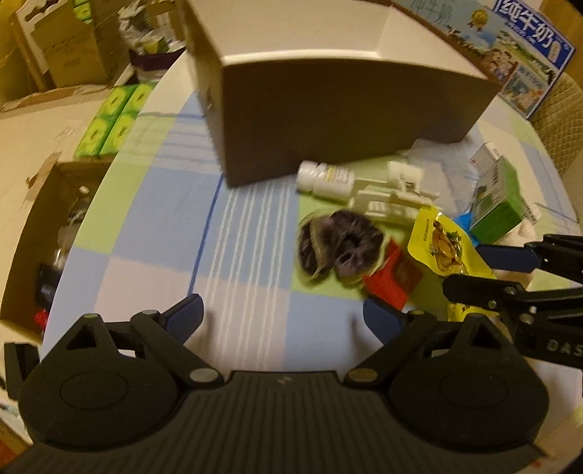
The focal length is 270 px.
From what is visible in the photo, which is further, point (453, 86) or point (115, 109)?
point (115, 109)

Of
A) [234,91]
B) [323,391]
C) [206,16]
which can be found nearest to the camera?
[323,391]

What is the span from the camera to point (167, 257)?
196 millimetres

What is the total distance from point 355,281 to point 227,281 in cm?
9.3

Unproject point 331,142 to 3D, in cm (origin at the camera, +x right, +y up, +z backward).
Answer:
(4.2, 7.8, -22.6)

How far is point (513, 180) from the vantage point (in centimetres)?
21.5

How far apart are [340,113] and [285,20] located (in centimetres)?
25.0

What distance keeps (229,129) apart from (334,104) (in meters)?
0.08

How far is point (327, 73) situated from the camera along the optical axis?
0.16m

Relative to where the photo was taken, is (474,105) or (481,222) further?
(474,105)

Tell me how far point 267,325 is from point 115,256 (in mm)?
132

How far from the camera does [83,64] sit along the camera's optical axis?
64.0 centimetres

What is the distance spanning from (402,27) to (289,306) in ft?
1.51

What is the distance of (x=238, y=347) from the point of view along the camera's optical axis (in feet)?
0.56

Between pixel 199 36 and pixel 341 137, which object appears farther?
pixel 341 137

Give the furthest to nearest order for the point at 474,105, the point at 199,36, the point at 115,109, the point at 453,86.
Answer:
the point at 115,109 > the point at 474,105 > the point at 453,86 > the point at 199,36

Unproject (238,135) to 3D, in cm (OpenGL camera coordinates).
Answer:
(-3.2, 6.7, -18.0)

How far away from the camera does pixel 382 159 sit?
280mm

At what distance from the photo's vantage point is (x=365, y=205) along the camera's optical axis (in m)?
0.22

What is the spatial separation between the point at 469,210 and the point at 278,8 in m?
0.37

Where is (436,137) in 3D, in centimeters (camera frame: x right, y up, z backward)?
(19.0, 11.7, -28.6)

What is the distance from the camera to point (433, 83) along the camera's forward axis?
7.60 inches

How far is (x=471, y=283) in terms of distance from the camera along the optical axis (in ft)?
0.42
